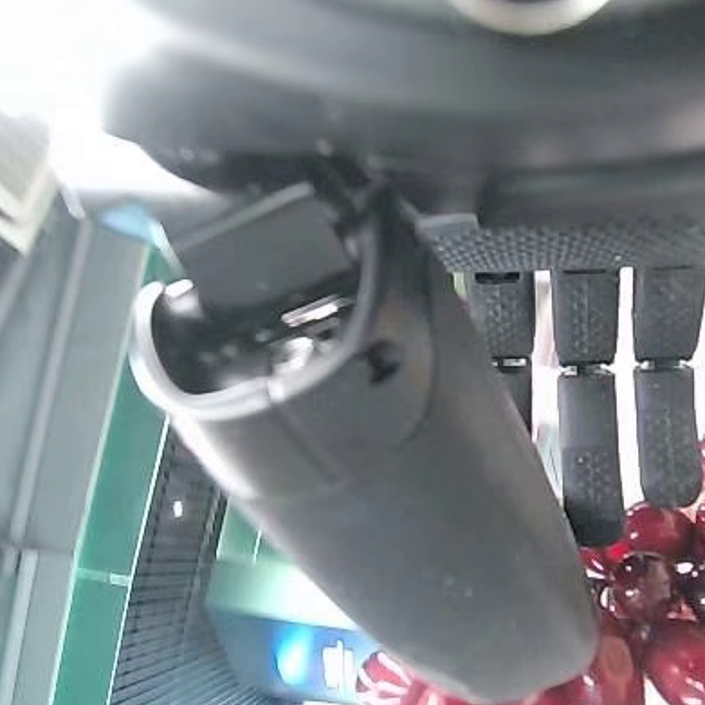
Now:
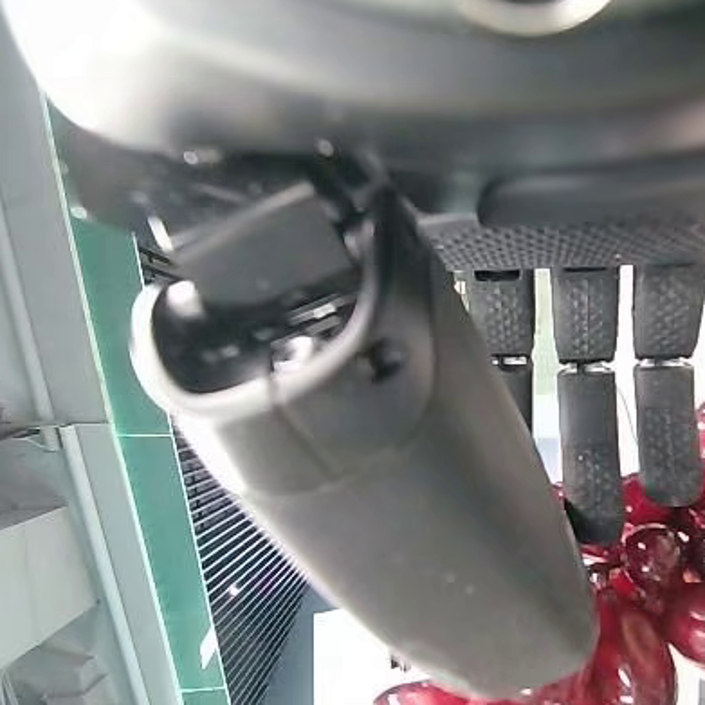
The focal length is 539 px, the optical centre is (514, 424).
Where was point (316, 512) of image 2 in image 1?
on the gripper
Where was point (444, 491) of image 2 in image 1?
on the gripper
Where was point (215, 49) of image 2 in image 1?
on the gripper
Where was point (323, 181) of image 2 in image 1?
on the gripper
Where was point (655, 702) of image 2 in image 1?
moved
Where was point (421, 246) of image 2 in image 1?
on the gripper
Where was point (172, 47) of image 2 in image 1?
on the gripper
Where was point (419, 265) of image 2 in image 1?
on the gripper
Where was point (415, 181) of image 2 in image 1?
on the gripper
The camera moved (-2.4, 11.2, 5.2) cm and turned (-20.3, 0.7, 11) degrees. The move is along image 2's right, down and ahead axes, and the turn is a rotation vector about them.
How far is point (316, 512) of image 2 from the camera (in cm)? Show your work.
Match in image 1: it moves with the camera, so can't triangulate
Depth ≈ 5.9 cm
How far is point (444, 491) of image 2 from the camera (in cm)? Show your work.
Match in image 1: it moves with the camera, so can't triangulate
Depth ≈ 6.2 cm
